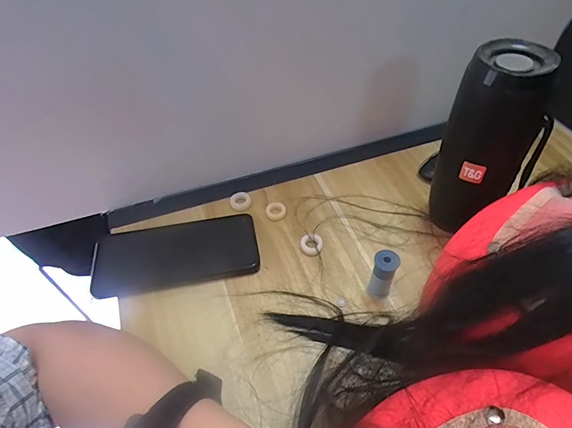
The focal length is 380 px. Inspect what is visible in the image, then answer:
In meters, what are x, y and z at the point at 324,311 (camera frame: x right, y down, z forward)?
(0.036, 0.091, 0.341)

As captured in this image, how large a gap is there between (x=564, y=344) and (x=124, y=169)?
1.232 ft

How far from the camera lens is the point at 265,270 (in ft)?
1.237

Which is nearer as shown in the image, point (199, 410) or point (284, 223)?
point (199, 410)

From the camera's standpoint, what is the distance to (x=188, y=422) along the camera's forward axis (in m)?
0.216

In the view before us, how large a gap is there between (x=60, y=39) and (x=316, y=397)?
0.797 feet

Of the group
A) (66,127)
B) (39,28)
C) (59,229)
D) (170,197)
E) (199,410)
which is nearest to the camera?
(39,28)

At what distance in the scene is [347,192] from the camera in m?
0.443

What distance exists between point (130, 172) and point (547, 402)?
14.45 inches

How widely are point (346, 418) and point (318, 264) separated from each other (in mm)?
158

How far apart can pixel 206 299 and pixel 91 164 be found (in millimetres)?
155

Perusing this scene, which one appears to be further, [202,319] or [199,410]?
[202,319]

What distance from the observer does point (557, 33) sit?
0.472 metres

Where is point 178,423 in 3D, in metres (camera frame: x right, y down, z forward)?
(-0.063, 0.123, 0.216)

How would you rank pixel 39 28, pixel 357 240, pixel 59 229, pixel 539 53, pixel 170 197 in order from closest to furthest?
pixel 39 28 → pixel 539 53 → pixel 357 240 → pixel 170 197 → pixel 59 229

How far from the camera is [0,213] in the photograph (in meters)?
0.368

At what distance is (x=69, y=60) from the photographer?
179mm

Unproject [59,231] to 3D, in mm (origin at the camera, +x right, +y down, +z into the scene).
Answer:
(-353, 30, 604)

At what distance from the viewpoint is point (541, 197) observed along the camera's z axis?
0.865 feet

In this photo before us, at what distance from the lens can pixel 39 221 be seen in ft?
1.342

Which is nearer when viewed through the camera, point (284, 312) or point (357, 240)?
point (284, 312)

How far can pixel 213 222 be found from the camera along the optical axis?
411mm

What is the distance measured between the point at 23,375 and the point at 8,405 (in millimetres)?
23
